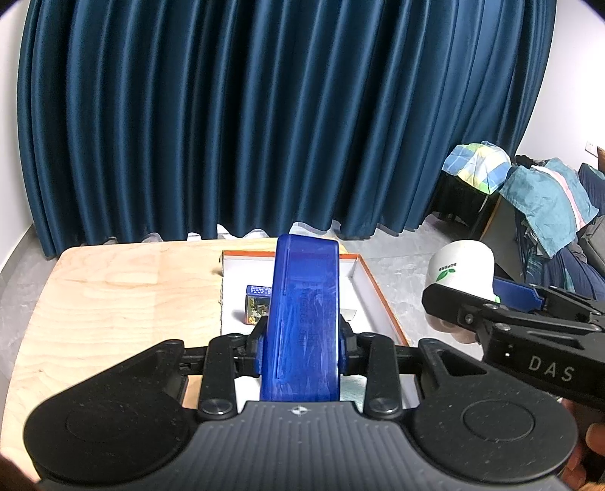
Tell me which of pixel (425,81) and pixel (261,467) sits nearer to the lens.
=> Pixel (261,467).
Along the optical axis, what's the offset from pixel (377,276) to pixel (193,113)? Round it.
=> -35 cm.
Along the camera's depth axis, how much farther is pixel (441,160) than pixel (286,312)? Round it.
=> 119 cm.
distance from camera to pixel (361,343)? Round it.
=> 11 cm.
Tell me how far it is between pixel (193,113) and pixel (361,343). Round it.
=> 98 cm.
